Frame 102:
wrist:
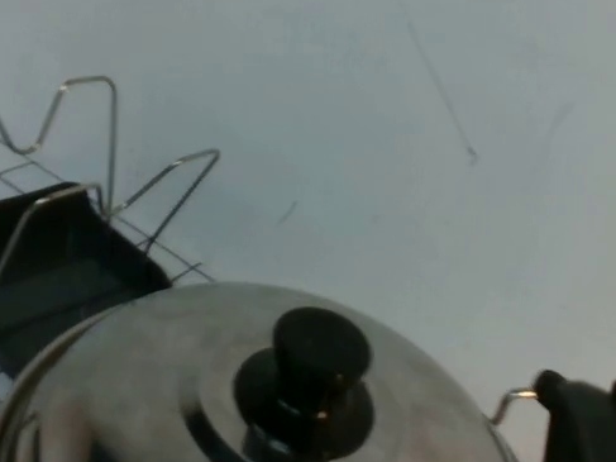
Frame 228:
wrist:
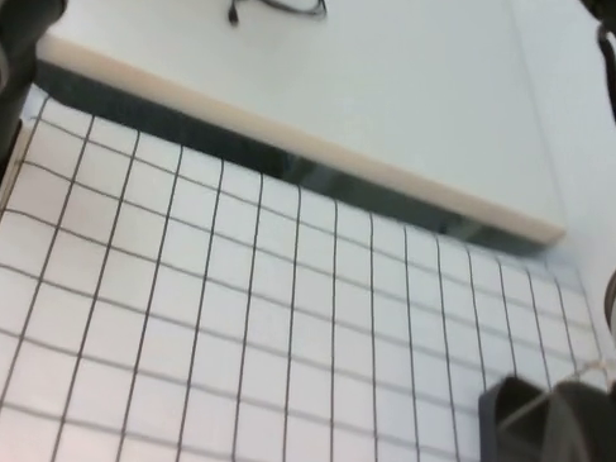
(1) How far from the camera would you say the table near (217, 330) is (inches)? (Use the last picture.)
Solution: ~23.4 inches
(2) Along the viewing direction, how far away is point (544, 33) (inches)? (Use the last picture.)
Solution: ~43.3 inches
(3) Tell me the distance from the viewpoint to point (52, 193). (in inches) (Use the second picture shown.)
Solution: ~23.3 inches
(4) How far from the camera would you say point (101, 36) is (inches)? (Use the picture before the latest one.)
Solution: ~22.8 inches
